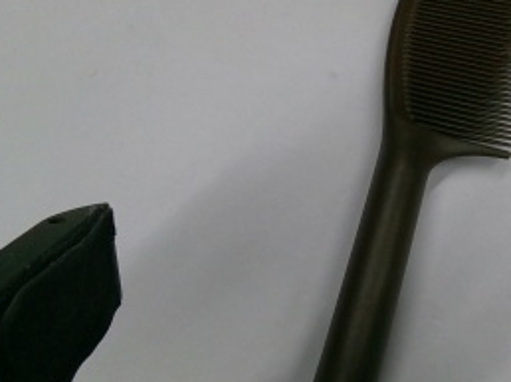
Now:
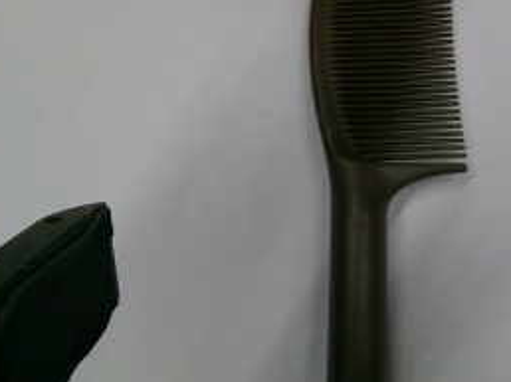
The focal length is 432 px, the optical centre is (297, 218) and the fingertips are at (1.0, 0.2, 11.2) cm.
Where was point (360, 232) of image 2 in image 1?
[404, 179]
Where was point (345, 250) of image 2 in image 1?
[384, 194]
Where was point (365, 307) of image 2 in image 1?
[388, 252]
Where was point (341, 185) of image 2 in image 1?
[392, 140]
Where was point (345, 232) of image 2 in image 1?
[386, 181]
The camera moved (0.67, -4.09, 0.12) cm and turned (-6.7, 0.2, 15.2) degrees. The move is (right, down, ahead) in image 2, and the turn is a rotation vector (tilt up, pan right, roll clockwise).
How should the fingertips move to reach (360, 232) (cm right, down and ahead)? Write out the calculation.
Same point in image 1: (404, 179)
Lens distortion: small
With the camera's turn undone = (404, 179) rotated by (6.7, -0.2, -15.2) degrees = (384, 101)
Parallax in y = 101 - 232 = -131 px
Pixels from centre = 101 - 218 = -117 px
Depth = (focal length * move down - pixels from centre * move ahead) / parallax = (432 * (-4.09) - (-117) * 0.12) / (-131) = (-1766.88 - (-14.04)) / (-131) = -1752.84 / (-131) = 13.4 cm
Right of the camera = (x - centre x) * depth / focal length = (360 - 297) * 13.4 / 432 = 2.0 cm
Down from the camera = (y - centre y) * depth / focal length = (232 - 218) * 13.4 / 432 = 0.4 cm
Offset = (right, down, depth) - fingertips = (2.0, 0.4, 13.4) - (1.0, 0.2, 11.2) = (1.0, 0.2, 2.2) cm
If I closed now, would that point be between the fingertips? no
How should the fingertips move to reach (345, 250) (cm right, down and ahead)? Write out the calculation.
Same point in image 1: (384, 194)
Lens distortion: small
With the camera's turn undone = (384, 194) rotated by (6.7, -0.2, -15.2) degrees = (368, 121)
Parallax in y = 121 - 250 = -129 px
Pixels from centre = 121 - 218 = -97 px
Depth = (focal length * move down - pixels from centre * move ahead) / parallax = (432 * (-4.09) - (-97) * 0.12) / (-129) = (-1766.88 - (-11.64)) / (-129) = -1755.24 / (-129) = 13.6 cm
Right of the camera = (x - centre x) * depth / focal length = (345 - 297) * 13.6 / 432 = 1.5 cm
Down from the camera = (y - centre y) * depth / focal length = (250 - 218) * 13.6 / 432 = 1.0 cm
Offset = (right, down, depth) - fingertips = (1.5, 1.0, 13.6) - (1.0, 0.2, 11.2) = (0.5, 0.8, 2.4) cm
If I closed now, would that point be between the fingertips? no
